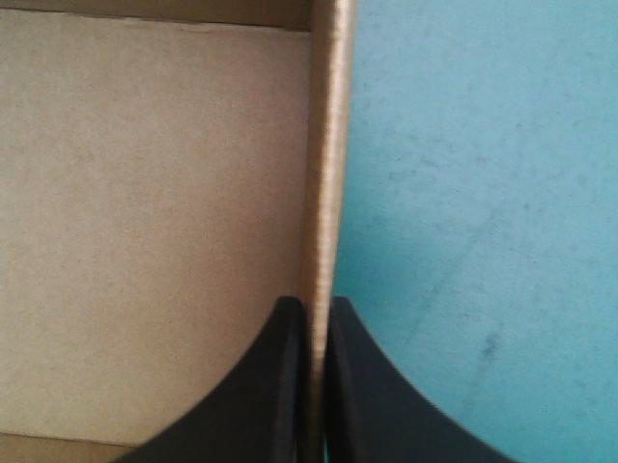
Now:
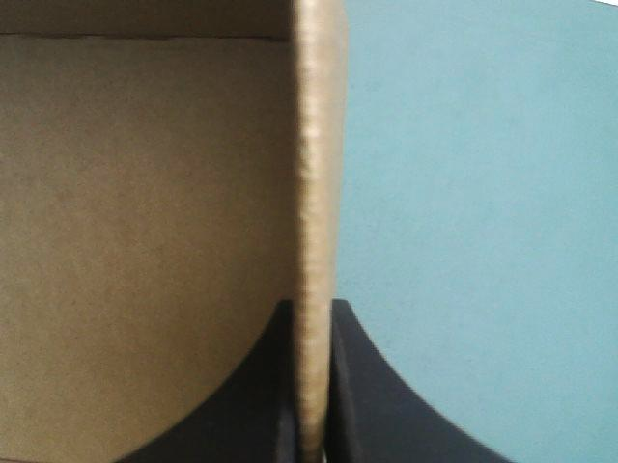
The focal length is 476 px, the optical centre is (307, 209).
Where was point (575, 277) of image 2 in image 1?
out of view
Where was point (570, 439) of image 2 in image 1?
out of view
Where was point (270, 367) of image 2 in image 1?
on the gripper
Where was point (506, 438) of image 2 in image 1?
out of view
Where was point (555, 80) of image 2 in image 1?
out of view
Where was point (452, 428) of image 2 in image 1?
on the gripper
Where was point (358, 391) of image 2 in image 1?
on the gripper
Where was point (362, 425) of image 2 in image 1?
on the gripper
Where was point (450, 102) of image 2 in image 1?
out of view
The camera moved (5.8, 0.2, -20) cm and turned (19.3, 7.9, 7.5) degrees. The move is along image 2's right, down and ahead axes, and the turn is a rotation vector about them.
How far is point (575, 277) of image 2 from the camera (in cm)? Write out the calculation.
Match in image 1: out of view, so can't triangulate
Depth ≈ 40.2 cm
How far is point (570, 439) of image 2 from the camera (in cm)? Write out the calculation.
Match in image 1: out of view, so can't triangulate
Depth ≈ 37.1 cm
